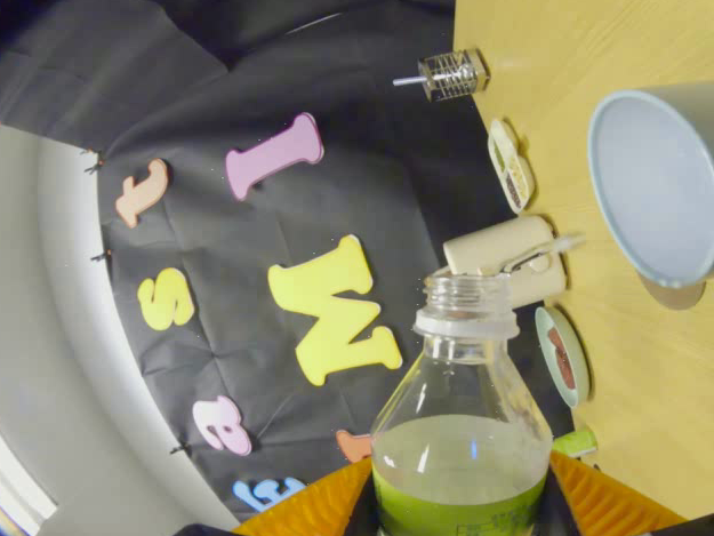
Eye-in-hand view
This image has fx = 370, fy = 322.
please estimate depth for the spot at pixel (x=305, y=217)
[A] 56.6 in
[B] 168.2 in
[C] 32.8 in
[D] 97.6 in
[C]

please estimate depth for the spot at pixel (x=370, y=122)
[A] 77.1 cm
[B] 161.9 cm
[A]

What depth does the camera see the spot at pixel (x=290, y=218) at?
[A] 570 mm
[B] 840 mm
[B]

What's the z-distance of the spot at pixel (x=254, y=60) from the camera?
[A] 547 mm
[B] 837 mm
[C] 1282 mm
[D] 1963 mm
[B]

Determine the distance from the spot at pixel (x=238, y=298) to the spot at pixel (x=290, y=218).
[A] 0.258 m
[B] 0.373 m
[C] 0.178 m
[A]

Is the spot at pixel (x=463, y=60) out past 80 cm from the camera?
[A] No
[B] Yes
[A]

